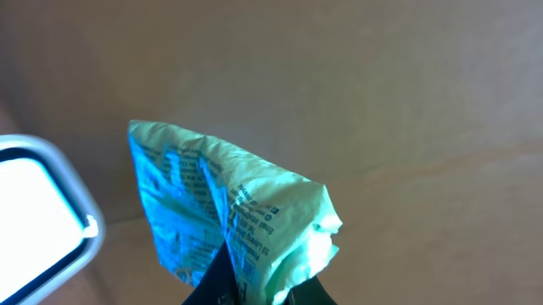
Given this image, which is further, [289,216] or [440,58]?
[440,58]

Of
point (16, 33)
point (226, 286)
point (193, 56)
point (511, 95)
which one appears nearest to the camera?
point (226, 286)

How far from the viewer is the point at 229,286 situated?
6.1cm

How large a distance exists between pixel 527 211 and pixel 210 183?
0.202 m

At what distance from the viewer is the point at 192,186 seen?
0.322ft

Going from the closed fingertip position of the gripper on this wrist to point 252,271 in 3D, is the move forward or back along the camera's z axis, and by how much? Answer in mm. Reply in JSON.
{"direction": "back", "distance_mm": 30}

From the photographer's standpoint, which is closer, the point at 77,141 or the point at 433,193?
the point at 433,193

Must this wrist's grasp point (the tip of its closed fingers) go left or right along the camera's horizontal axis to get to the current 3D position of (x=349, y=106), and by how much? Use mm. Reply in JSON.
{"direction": "right", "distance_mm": 53}

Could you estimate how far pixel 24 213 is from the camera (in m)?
0.140

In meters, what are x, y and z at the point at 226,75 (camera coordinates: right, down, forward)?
(-0.031, -0.054, 0.198)

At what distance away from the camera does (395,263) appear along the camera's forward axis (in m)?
0.201

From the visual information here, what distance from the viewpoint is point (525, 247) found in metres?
0.177

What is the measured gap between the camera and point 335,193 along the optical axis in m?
0.198

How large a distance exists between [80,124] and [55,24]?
81 mm

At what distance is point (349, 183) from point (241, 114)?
0.092 m

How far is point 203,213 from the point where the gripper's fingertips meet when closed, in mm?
27

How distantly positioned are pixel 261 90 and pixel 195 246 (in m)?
0.122

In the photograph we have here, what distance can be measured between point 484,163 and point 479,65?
0.197 feet

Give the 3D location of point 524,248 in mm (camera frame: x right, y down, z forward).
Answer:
(166, 63, 177)

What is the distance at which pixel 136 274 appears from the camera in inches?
10.41

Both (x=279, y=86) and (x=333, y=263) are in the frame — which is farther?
(x=333, y=263)

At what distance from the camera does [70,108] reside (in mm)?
235

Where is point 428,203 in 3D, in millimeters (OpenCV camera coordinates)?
(108, 35, 185)

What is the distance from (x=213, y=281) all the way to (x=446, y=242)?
0.188 meters

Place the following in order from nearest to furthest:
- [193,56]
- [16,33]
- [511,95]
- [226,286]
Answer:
[226,286] < [511,95] < [193,56] < [16,33]

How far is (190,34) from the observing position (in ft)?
0.645

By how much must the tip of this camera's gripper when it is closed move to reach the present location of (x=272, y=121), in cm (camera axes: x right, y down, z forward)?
(0.3, -5.6, 10.2)
